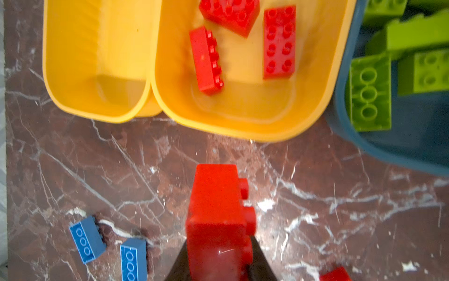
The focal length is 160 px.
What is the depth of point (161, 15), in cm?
15.3
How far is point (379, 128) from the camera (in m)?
0.149
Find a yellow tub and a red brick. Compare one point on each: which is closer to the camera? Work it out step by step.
Yellow tub: pixel (233, 130), depth ~ 14.2 cm
Red brick: pixel (216, 202), depth ~ 5.6 cm
Depths: 5.6 < 14.2
Closer: red brick
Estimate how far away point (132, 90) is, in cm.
24.1
